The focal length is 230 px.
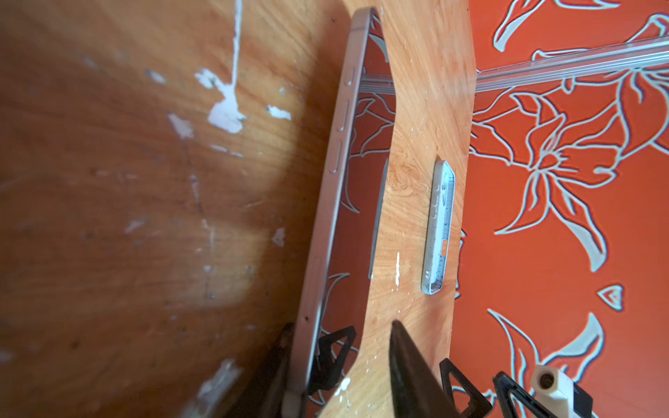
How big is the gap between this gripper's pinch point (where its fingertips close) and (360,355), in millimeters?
75

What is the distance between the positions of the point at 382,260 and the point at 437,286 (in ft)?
0.521

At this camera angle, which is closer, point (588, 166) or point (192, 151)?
point (192, 151)

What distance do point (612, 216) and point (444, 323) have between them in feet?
1.255

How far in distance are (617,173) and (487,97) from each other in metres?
0.298

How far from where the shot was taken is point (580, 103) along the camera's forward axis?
0.503m

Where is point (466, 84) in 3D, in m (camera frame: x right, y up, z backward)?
(0.237, 0.204, -0.438)

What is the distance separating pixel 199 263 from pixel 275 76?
0.063m

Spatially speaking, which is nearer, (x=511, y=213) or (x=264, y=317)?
(x=264, y=317)

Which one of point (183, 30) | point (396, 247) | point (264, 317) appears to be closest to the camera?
point (183, 30)

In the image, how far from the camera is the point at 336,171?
0.083m

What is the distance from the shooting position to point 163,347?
0.061 m

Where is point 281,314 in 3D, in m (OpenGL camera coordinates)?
(-0.023, -0.043, -0.094)

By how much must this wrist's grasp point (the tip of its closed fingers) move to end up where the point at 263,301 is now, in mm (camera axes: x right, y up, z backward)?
(-27, 16, 8)

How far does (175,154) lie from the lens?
0.198ft

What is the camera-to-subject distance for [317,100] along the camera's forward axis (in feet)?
0.337

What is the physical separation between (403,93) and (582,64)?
593 mm

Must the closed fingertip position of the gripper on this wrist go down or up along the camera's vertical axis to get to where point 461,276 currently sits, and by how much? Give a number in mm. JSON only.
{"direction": "down", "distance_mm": 120}

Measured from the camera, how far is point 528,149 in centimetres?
54.0

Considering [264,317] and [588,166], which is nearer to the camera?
[264,317]

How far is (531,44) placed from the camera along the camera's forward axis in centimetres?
49.7

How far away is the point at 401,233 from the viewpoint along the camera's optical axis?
0.205m

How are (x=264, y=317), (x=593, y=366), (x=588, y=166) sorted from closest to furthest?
(x=264, y=317)
(x=593, y=366)
(x=588, y=166)

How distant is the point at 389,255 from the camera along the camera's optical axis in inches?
7.24

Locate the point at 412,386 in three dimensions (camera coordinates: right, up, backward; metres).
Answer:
(0.022, -0.052, -0.071)

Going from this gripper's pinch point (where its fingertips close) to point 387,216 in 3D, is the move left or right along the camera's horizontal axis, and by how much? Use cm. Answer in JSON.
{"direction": "right", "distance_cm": 3.6}
